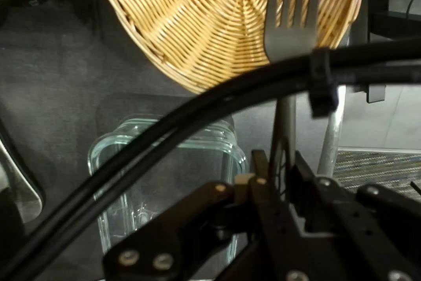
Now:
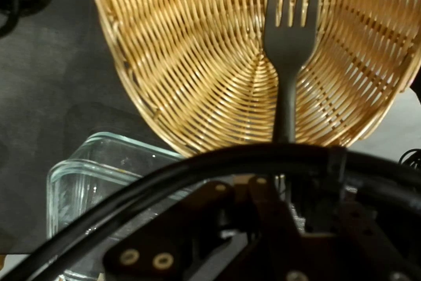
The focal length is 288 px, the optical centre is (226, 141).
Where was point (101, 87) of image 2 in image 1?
[118, 75]
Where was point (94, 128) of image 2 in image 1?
[122, 119]
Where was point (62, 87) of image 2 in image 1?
[87, 86]
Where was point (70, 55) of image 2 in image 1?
[88, 53]
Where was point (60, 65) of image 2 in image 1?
[82, 65]
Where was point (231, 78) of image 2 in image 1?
[224, 27]
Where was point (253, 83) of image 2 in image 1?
[245, 25]
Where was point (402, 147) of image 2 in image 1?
out of view
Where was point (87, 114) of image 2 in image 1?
[113, 106]
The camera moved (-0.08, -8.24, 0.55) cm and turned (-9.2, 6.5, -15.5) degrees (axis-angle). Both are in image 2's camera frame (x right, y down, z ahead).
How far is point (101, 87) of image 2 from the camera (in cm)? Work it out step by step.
Match in image 1: (118, 75)
Lens distortion: small
Without the rotation = (118, 75) rotated by (9.2, -6.5, 15.5) degrees = (102, -15)
Disparity in y = -15 - 87 = -102 px
Pixels from centre = -15 - 141 = -156 px
Depth = (focal length * move down - pixels from centre * move ahead) / disparity = (288 * (-8.24) - (-156) * 0.55) / (-102) = (-2373.12 - (-85.8)) / (-102) = -2287.32 / (-102) = 22.4 cm
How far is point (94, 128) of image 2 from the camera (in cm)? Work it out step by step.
Match in image 1: (122, 119)
Lens distortion: small
Without the rotation = (122, 119) rotated by (9.2, -6.5, 15.5) degrees = (97, 35)
Disparity in y = 35 - 128 = -93 px
Pixels from centre = 35 - 141 = -106 px
Depth = (focal length * move down - pixels from centre * move ahead) / disparity = (288 * (-8.24) - (-106) * 0.55) / (-93) = (-2373.12 - (-58.3)) / (-93) = -2314.82 / (-93) = 24.9 cm
